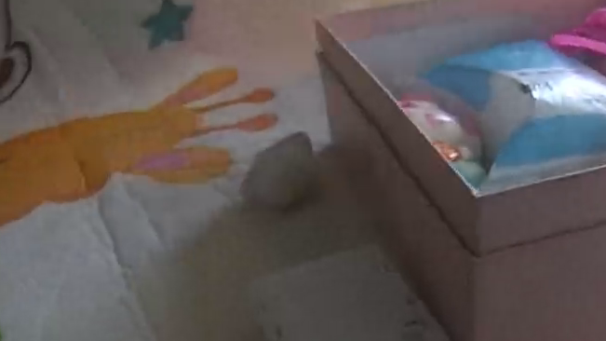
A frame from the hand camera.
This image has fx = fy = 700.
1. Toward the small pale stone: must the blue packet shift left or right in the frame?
left
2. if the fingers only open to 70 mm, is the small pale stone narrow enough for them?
yes
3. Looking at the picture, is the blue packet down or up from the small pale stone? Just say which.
up
